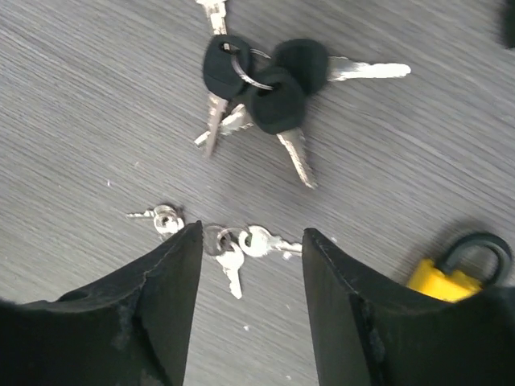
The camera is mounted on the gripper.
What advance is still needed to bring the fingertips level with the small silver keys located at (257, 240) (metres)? Roughly 0.028 metres
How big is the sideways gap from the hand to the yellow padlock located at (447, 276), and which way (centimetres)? Right by 10.3 centimetres
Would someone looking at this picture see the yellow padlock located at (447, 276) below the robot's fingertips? Yes
